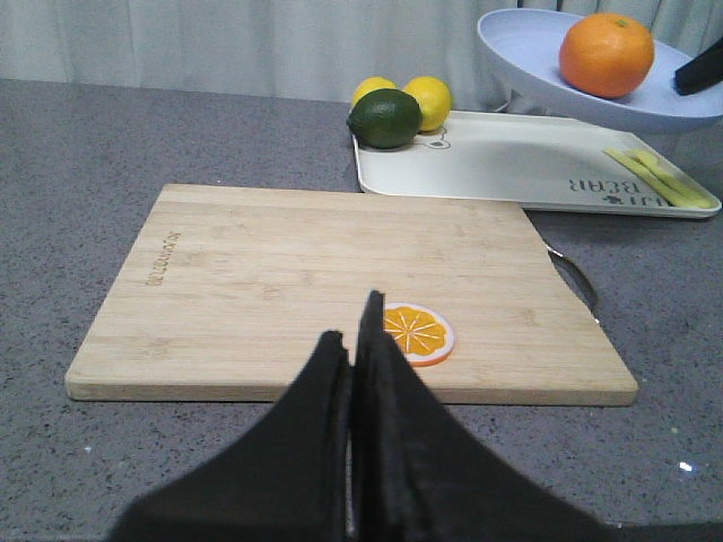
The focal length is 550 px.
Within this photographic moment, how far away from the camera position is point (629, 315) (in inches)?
16.57

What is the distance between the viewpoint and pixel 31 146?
58.5cm

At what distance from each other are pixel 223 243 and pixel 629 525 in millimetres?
315

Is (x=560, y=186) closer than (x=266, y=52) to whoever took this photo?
Yes

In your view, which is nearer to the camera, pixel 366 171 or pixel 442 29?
pixel 366 171

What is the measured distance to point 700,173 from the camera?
0.682m

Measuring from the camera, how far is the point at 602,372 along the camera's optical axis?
343mm

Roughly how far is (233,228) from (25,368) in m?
0.174

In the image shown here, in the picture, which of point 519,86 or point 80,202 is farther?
point 80,202

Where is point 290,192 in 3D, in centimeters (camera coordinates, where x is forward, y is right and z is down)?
(50.6, -6.5, -4.9)

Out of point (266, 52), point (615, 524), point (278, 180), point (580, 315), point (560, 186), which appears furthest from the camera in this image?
point (266, 52)

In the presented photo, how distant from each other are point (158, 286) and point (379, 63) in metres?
0.521

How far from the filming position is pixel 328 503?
0.064 meters

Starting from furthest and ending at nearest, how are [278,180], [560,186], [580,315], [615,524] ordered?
[560,186] → [278,180] → [580,315] → [615,524]

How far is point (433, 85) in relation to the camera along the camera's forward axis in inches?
27.11

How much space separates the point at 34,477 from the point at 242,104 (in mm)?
577

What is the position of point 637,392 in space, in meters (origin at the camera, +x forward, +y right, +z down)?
(0.336, 0.166, 0.088)

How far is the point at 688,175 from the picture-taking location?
2.199 feet

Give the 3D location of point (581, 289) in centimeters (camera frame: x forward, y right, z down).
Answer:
(43.9, 17.2, 3.4)

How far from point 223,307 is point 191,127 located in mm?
377

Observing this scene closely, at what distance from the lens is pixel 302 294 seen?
381 mm

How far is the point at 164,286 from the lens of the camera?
0.374 meters

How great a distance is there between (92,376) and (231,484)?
27.7 cm
